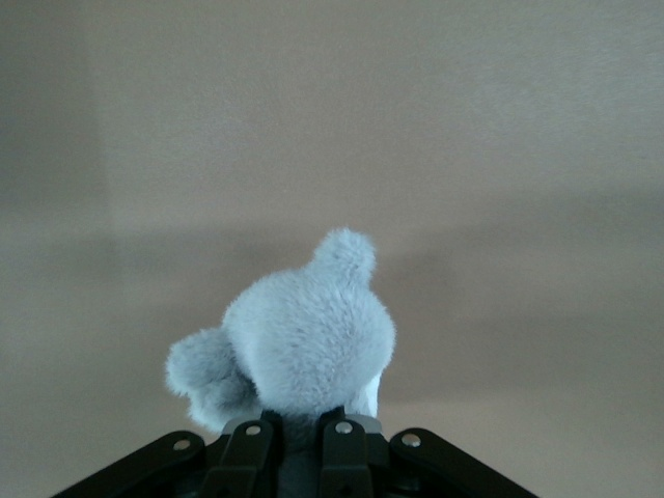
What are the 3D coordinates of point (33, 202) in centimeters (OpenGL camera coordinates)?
(-19.9, 3.2, -26.2)

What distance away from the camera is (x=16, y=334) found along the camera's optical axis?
28.4cm

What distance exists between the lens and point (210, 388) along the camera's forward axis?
0.488 feet

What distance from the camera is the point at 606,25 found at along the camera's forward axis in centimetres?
21.0

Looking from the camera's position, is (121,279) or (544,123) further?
(121,279)

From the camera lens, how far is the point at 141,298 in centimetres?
26.8

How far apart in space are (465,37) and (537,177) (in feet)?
0.289

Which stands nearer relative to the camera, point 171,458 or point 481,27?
point 171,458

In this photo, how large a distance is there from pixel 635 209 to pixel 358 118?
16.6 centimetres

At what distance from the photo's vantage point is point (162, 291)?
0.266m

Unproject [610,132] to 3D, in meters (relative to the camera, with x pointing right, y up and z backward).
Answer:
(0.153, 0.066, -0.220)

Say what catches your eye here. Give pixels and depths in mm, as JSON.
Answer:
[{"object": "grey plush toy", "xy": [302, 336], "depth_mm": 137}]

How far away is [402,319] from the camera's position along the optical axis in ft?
0.830

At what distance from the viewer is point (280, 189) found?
0.800 ft

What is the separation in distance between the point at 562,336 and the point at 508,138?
126mm

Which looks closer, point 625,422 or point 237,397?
point 237,397

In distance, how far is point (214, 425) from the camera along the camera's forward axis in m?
0.150

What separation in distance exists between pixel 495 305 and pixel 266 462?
187mm
